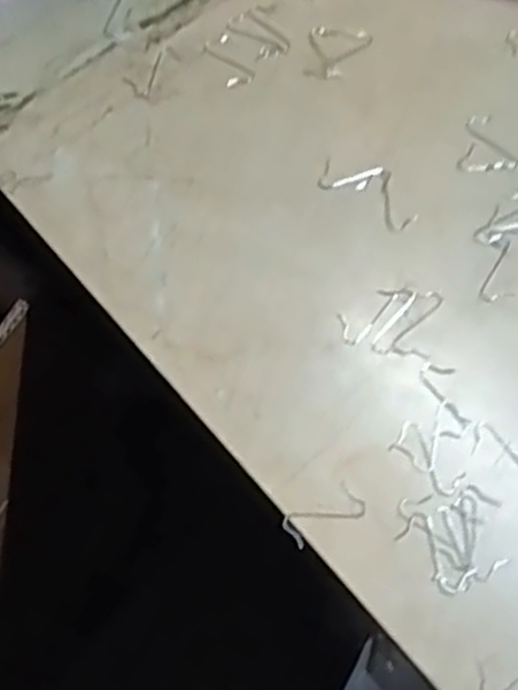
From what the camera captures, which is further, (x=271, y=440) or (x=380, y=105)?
(x=380, y=105)

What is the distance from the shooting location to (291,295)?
38.5 centimetres

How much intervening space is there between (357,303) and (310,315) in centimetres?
2.3

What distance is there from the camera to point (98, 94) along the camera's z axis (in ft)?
1.43

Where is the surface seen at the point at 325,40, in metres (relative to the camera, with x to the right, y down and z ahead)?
(0.036, -0.163, 0.453)

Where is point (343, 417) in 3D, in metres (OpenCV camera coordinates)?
(0.038, 0.032, 0.355)

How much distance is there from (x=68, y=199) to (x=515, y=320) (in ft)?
0.74

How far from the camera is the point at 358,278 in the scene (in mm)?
387

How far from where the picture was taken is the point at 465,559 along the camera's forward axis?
0.33 m

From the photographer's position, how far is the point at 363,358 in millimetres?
369

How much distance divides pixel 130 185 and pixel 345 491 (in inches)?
7.48

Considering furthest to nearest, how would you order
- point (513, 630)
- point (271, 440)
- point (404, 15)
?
1. point (404, 15)
2. point (271, 440)
3. point (513, 630)

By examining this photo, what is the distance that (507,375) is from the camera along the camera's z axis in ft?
1.20

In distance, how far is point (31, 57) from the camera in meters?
0.45

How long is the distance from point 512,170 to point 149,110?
0.19 meters

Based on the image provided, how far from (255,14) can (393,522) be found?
293 millimetres

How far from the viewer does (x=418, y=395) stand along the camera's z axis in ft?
1.18

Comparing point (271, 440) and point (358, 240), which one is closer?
point (271, 440)

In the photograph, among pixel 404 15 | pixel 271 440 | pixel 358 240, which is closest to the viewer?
pixel 271 440

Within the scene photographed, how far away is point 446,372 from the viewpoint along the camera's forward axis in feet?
1.20

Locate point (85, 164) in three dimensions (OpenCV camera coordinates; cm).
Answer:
(-8.9, -9.2, 41.8)

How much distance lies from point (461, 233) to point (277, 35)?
156 millimetres

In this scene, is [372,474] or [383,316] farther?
[383,316]
